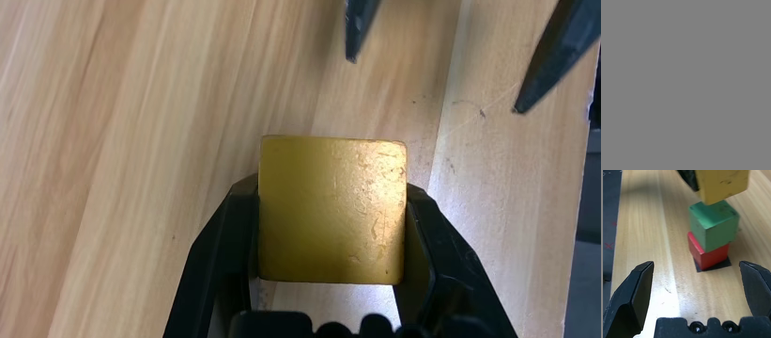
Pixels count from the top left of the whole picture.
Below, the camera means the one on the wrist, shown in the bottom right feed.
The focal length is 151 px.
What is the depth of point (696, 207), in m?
0.16
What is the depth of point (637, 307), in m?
0.09
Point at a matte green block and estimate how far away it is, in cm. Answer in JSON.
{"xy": [714, 223], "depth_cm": 14.9}
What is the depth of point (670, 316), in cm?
17.7
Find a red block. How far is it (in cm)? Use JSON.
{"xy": [708, 254], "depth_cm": 18.2}
